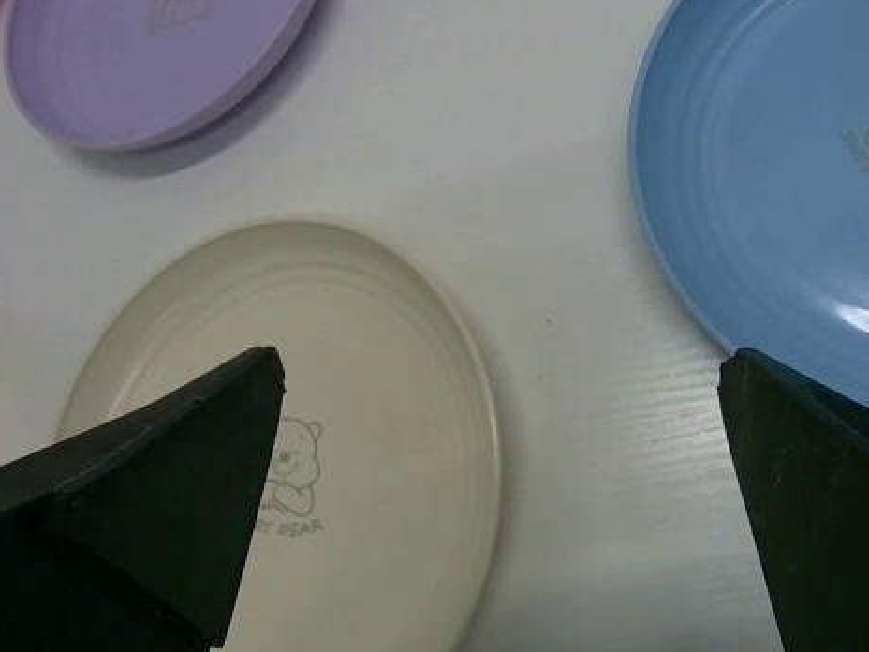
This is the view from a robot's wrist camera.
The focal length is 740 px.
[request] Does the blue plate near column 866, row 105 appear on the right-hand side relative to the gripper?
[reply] Yes.
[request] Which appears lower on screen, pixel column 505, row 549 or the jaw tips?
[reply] Pixel column 505, row 549.
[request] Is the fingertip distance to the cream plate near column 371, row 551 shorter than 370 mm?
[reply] Yes.
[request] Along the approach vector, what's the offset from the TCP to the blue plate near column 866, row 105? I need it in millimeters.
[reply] 121 mm.
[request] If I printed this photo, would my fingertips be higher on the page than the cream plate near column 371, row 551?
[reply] Yes.
